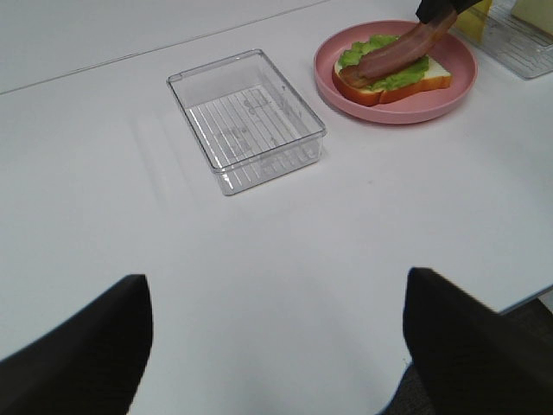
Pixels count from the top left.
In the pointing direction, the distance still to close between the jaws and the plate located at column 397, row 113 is 40.2 cm.
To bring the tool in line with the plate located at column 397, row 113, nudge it right.
